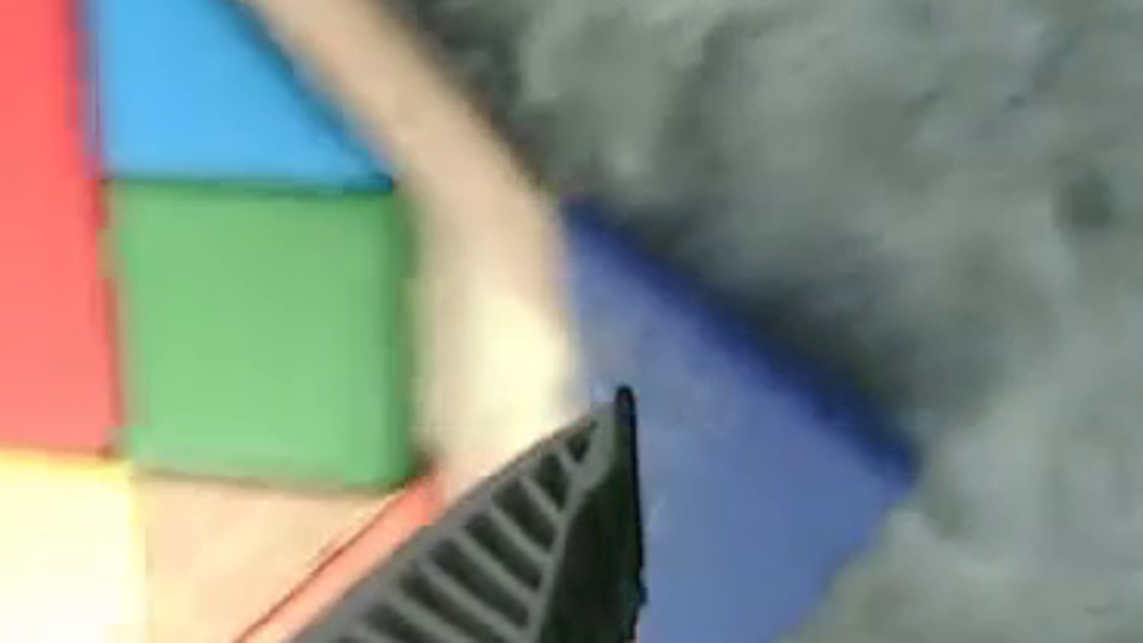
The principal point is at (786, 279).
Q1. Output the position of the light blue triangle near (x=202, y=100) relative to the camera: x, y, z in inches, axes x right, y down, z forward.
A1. (-2.6, -0.8, 6.2)

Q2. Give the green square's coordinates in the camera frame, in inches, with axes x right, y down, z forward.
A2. (-2.4, 0.1, 6.3)

